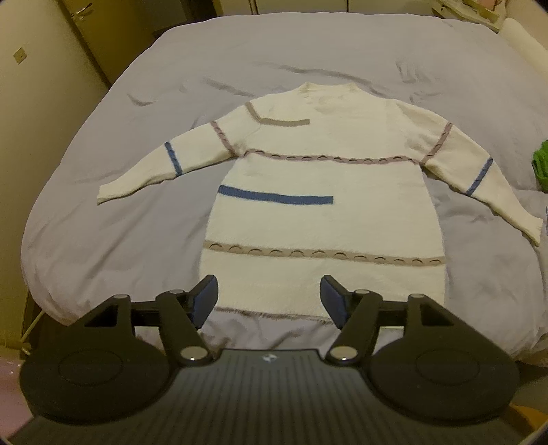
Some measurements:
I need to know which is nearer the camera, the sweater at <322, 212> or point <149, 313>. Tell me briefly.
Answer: Of the sweater at <322, 212> and point <149, 313>, nearest the camera position is point <149, 313>.
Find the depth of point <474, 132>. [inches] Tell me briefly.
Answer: Point <474, 132> sits 18.9 in from the camera.
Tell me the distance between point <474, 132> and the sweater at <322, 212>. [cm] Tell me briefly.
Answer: Taking depth into account, point <474, 132> and the sweater at <322, 212> are 49.0 cm apart.
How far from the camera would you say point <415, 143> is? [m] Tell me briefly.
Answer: Along the camera's viewing axis, point <415, 143> is 0.497 m out.
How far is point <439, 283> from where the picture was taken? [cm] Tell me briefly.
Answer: The range from the camera to point <439, 283> is 37.1 cm.
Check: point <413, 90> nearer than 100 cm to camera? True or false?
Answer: true
